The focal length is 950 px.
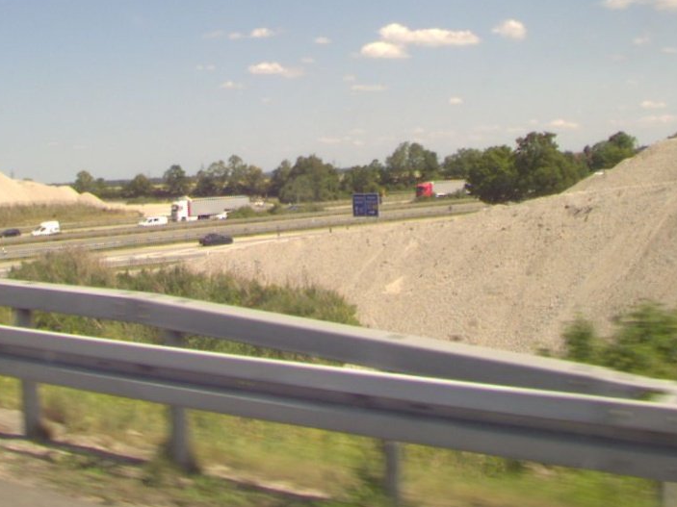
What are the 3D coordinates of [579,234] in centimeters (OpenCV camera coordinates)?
(913, -77, 3769)

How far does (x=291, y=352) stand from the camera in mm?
39458

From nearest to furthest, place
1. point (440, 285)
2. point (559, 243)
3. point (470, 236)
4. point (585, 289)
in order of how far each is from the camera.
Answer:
point (585, 289) → point (559, 243) → point (440, 285) → point (470, 236)

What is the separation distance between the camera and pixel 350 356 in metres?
39.1

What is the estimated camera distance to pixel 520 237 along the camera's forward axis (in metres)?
40.2

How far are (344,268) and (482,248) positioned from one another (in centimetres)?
956

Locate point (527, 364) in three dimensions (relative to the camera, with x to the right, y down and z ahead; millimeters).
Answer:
(6167, 3505, 32795)

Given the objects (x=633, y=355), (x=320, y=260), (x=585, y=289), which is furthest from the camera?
(x=320, y=260)

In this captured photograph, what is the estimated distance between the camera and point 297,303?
42066 mm

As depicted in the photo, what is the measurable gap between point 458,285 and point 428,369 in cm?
574

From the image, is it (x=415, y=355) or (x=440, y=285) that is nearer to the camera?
(x=415, y=355)

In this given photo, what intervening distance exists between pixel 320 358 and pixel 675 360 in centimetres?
3060

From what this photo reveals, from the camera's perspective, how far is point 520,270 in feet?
124

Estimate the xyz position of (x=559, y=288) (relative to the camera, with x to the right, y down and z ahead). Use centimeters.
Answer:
(791, 115, 3563)

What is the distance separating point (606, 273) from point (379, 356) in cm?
897

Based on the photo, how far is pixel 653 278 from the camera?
106 ft

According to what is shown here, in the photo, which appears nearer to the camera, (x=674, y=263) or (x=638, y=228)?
(x=674, y=263)

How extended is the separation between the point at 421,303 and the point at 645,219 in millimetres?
9480

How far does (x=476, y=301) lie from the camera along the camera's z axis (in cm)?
3766

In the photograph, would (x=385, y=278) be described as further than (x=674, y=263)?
Yes

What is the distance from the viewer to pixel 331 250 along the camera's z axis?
51.4 m

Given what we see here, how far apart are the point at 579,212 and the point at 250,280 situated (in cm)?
1751

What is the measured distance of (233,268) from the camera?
186ft
